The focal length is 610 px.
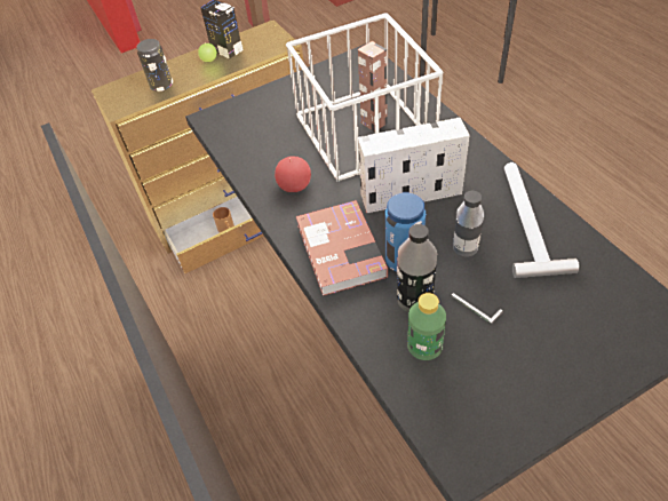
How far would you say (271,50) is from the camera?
2117mm

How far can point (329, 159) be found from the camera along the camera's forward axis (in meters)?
1.335

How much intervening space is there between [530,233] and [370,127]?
1.513 feet

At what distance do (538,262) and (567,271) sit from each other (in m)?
0.054

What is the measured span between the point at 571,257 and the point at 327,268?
0.453 m

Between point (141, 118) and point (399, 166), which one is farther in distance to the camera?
point (141, 118)

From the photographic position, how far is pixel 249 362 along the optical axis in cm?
209.9

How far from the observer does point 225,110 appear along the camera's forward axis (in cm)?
151.2

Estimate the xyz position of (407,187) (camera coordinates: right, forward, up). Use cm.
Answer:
(14.7, 122.2, 12.7)

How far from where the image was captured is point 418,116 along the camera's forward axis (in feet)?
4.181

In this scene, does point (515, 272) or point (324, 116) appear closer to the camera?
point (515, 272)

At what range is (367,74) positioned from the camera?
1.312 metres

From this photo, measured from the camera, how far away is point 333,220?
3.978ft

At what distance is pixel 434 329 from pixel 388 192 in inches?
14.07

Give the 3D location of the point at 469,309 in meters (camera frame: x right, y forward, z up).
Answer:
(0.240, 1.092, -0.104)

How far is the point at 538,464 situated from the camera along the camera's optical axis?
71.49 inches

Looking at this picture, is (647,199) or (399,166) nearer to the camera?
(399,166)

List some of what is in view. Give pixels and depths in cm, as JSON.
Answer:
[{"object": "book", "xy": [341, 248], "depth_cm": 116.4}, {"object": "hammer", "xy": [534, 236], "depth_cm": 115.5}, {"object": "box", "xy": [373, 82], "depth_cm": 131.4}, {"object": "bottle", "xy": [426, 327], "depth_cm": 96.2}]
